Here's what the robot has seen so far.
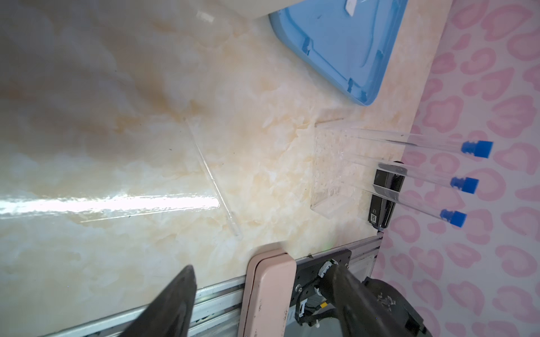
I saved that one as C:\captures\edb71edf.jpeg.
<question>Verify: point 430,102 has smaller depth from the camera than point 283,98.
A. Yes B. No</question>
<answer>B.</answer>
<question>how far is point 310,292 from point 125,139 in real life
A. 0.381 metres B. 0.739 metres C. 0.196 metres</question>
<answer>A.</answer>
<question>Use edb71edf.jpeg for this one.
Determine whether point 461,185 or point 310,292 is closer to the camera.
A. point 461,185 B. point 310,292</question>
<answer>A.</answer>
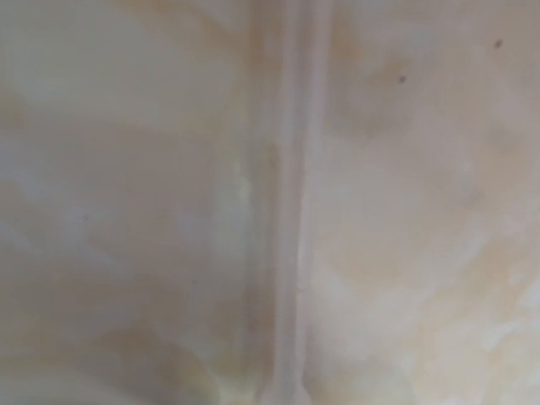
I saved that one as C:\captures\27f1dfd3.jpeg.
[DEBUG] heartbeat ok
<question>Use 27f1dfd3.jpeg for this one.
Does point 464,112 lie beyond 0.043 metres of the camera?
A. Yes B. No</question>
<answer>A.</answer>
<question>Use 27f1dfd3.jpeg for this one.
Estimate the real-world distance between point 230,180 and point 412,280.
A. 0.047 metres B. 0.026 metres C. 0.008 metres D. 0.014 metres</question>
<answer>A.</answer>
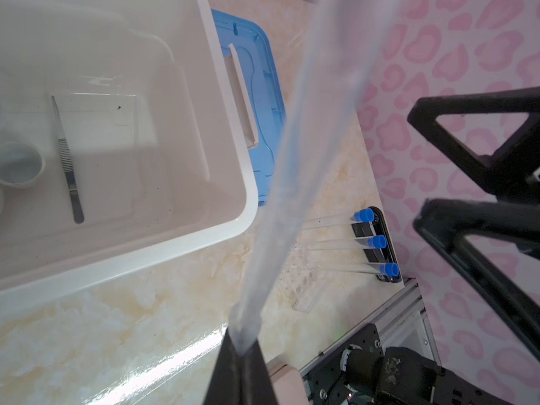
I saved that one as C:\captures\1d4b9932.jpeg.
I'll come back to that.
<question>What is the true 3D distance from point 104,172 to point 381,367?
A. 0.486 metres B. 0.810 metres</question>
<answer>A.</answer>
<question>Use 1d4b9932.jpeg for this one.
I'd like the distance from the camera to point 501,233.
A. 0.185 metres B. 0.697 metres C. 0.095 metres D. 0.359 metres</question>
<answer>C.</answer>
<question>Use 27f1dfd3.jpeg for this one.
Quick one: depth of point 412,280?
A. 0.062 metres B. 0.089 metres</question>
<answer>B.</answer>
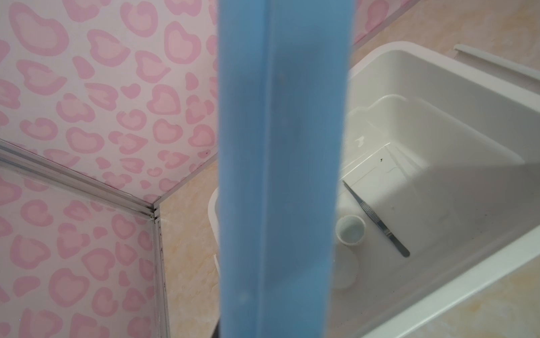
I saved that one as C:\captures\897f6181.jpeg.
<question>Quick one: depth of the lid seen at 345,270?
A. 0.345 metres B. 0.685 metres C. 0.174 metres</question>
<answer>A.</answer>
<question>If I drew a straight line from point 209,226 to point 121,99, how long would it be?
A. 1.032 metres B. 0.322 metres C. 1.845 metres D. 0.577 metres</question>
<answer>B.</answer>
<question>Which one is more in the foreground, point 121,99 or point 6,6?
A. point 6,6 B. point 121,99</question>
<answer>A.</answer>
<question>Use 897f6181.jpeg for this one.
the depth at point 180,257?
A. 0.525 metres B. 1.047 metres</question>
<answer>A.</answer>
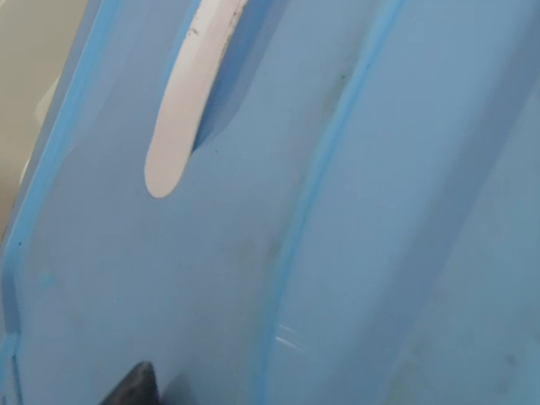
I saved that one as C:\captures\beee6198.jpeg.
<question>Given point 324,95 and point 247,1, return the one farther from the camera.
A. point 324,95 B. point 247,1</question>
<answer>B.</answer>
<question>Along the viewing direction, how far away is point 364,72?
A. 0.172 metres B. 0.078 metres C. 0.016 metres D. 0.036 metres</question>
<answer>B.</answer>
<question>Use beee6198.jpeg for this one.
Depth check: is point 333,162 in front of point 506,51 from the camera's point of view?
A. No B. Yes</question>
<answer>A.</answer>
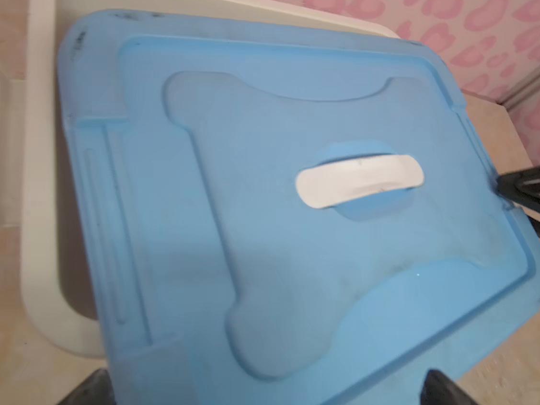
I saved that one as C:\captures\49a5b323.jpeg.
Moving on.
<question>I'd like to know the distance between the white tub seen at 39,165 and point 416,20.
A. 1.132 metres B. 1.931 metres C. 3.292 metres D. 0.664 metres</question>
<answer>D.</answer>
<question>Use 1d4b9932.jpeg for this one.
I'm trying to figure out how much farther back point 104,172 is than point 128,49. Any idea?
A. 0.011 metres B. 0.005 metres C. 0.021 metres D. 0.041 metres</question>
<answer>D.</answer>
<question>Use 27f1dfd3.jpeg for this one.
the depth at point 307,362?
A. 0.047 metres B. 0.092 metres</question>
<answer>B.</answer>
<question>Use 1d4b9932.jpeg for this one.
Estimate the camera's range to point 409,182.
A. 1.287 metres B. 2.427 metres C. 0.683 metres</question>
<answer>C.</answer>
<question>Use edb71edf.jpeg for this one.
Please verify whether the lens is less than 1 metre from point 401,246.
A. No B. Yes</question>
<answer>B.</answer>
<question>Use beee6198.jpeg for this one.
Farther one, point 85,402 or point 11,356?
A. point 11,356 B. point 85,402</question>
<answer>A.</answer>
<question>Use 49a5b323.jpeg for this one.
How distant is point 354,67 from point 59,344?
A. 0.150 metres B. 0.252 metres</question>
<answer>B.</answer>
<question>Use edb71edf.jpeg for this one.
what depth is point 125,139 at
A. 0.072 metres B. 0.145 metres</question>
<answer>B.</answer>
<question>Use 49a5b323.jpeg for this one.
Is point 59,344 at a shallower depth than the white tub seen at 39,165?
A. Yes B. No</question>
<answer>A.</answer>
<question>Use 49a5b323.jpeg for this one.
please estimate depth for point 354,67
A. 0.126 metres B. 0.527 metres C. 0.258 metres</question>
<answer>C.</answer>
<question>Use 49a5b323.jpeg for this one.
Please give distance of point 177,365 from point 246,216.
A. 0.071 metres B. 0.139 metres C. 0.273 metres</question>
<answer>A.</answer>
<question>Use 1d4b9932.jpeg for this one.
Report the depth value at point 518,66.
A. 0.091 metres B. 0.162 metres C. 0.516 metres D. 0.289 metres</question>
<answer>C.</answer>
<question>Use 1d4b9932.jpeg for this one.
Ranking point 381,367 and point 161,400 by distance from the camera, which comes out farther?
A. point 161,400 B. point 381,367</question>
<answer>B.</answer>
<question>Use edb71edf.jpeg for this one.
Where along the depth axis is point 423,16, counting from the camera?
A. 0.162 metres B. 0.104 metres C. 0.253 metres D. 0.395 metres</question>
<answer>D.</answer>
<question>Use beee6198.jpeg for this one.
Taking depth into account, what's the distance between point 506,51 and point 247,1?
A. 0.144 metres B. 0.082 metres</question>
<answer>B.</answer>
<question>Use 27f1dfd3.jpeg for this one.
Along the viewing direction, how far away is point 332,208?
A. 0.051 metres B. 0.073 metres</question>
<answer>B.</answer>
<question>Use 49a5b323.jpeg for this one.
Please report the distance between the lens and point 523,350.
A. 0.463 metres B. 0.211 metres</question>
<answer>A.</answer>
